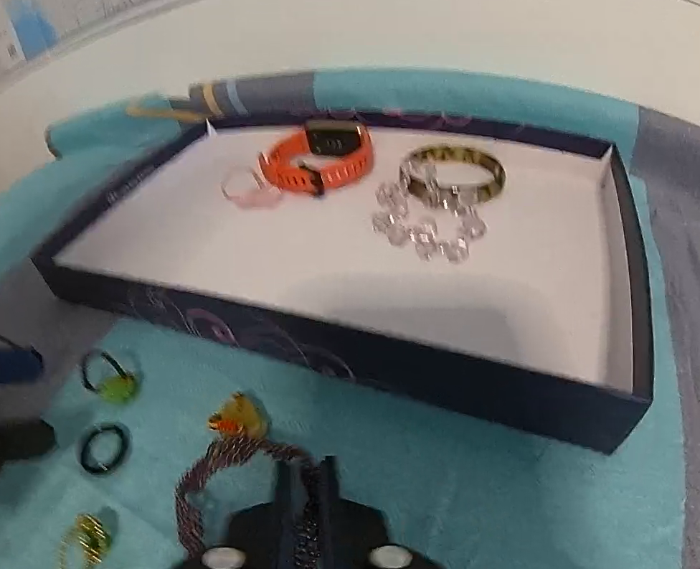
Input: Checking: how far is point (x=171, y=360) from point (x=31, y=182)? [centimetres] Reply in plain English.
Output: Estimated: 44.4 cm.
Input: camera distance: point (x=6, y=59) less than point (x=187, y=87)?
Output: no
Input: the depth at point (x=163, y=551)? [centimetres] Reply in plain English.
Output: Somewhere near 10.9 cm.
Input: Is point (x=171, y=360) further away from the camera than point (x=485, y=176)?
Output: no
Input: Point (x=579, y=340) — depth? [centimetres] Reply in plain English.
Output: Somewhere near 15.5 cm.
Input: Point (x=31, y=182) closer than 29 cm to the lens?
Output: no
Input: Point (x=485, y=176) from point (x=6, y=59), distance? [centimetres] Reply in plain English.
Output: Close to 70.9 cm.
